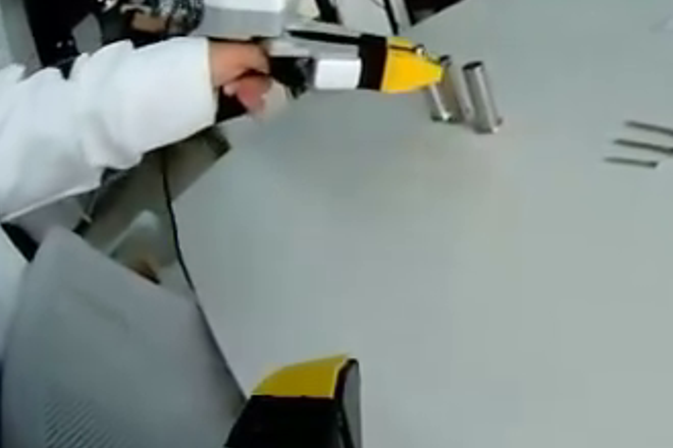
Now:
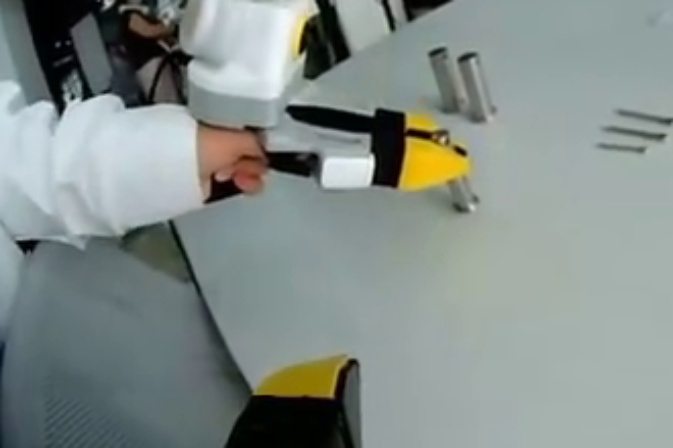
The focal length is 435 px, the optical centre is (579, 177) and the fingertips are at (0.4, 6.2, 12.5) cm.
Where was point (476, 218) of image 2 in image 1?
[482, 228]
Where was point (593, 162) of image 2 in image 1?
[603, 175]
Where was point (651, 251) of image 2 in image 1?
[664, 270]
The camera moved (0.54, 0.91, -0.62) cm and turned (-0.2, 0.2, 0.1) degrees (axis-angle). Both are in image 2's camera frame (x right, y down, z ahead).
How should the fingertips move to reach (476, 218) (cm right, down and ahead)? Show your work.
Match in image 1: (482, 228)
Lens distortion: small
With the camera's turn undone = (482, 228) rotated by (0.2, -0.2, -0.1) degrees = (481, 227)
Shift in y = 227 - 218 = 9 px, too small to triangulate
Depth by eye ≈ 29.6 cm
Right of the camera ≈ -7.2 cm
Down from the camera ≈ 2.9 cm
Offset = (right, down, depth) - fingertips = (-7.2, 2.9, 29.6) - (0.4, 6.2, 12.5) = (-7.6, -3.3, 17.1) cm
Between the fingers? no
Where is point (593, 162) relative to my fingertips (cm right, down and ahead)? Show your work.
Match in image 1: (603, 175)
Lens distortion: too large to triangulate
Depth by eye ≈ 32.8 cm
Right of the camera = (x - centre x) × depth / focal length = (593 - 579) × 32.8 / 435 = 1.1 cm
Down from the camera = (y - centre y) × depth / focal length = (162 - 177) × 32.8 / 435 = -1.1 cm
Offset = (right, down, depth) - fingertips = (1.1, -1.1, 32.8) - (0.4, 6.2, 12.5) = (0.7, -7.3, 20.3) cm
Between the fingers? no
